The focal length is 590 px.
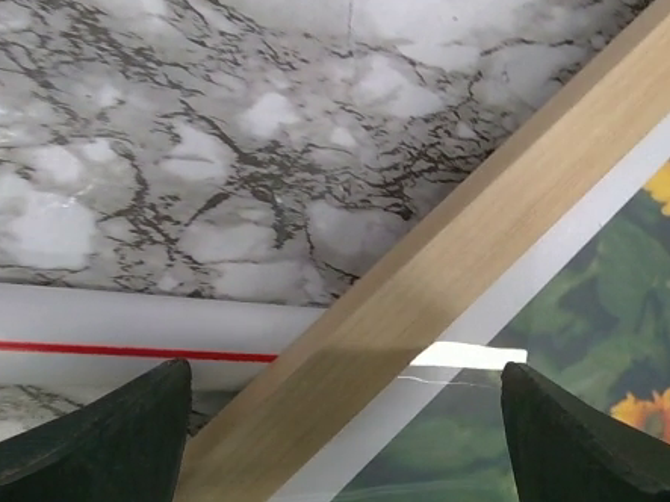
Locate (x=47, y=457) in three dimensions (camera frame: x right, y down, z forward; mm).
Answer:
(-42, 30, 87)

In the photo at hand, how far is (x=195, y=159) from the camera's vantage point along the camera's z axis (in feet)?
0.574

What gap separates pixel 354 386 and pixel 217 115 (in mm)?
87

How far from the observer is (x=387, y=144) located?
190mm

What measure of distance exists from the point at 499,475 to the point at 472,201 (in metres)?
0.091

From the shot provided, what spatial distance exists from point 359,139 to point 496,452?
0.107m

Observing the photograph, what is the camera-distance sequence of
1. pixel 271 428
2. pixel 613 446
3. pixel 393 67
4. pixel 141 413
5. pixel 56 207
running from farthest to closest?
pixel 393 67
pixel 56 207
pixel 271 428
pixel 141 413
pixel 613 446

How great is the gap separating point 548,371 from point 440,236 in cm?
6.5

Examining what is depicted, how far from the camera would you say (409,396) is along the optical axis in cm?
16.7

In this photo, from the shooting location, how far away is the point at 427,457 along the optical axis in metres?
0.172

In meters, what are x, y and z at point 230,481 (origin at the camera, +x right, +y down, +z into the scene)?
(-0.026, 0.057, 0.144)

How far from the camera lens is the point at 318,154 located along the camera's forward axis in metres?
0.184

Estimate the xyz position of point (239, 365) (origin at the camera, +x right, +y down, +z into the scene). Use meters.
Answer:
(-0.025, 0.030, 0.156)

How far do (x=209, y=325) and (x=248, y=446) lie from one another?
3.3 cm

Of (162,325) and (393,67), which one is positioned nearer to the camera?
(162,325)

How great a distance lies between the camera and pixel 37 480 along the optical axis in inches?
3.17

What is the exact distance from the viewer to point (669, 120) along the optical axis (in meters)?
0.175

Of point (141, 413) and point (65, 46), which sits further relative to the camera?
point (65, 46)

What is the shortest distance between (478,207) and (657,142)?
7.1 centimetres

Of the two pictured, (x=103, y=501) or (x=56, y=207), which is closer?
(x=103, y=501)

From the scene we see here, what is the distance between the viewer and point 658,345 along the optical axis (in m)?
0.188

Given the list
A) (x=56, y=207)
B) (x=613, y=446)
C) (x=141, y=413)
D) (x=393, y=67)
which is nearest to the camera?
(x=613, y=446)

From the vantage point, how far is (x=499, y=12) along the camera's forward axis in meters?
0.195
